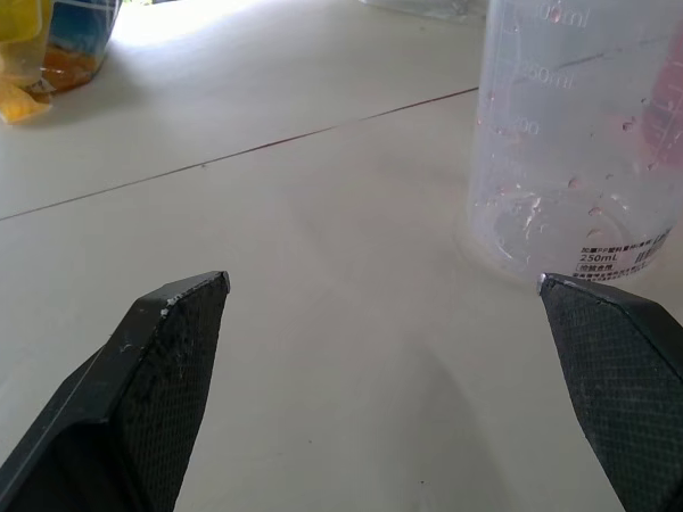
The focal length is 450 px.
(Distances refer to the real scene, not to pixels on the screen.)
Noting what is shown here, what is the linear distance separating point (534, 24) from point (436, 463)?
0.384 feet

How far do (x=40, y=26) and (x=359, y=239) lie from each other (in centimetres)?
28.5

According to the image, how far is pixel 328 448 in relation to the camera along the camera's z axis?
0.121 m

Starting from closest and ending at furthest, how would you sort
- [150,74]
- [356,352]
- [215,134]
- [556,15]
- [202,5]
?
[556,15]
[356,352]
[215,134]
[150,74]
[202,5]

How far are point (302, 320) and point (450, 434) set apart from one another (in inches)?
2.43

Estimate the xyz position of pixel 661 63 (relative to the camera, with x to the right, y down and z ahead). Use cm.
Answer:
(7.8, -4.7, 10.8)

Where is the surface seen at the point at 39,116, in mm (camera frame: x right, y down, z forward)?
(-219, -101, 320)

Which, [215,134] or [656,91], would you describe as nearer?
[656,91]

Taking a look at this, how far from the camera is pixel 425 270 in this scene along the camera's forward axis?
0.173 m

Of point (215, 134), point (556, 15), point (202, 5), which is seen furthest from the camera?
point (202, 5)

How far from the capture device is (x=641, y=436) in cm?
6.4

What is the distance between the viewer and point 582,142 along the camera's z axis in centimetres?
12.6

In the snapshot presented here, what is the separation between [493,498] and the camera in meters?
0.108

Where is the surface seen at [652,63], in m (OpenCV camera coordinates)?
(0.076, -0.047, 0.108)

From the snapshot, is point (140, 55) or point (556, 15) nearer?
point (556, 15)

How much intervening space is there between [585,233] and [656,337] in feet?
0.281

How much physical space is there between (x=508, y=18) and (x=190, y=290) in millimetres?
108

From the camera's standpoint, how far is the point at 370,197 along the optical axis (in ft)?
0.691

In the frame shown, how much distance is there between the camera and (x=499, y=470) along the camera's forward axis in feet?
0.369

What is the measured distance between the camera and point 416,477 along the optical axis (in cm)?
11.5

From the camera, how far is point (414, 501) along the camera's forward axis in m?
0.111

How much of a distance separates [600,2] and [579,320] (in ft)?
0.248

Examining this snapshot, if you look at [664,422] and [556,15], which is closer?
[664,422]
